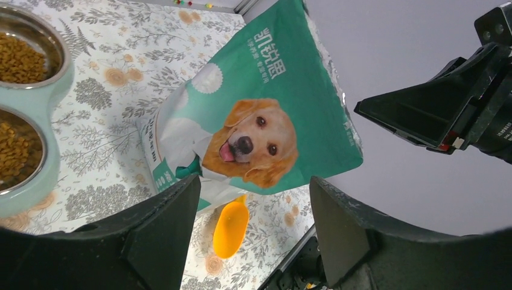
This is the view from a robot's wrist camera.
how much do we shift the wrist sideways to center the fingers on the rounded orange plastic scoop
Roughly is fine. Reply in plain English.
The lateral shift required before the jaws line up with the rounded orange plastic scoop is 0.05 meters left.
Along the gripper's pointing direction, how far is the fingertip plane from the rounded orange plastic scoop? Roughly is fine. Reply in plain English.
The remaining forward travel before the fingers are even with the rounded orange plastic scoop is 0.16 meters.
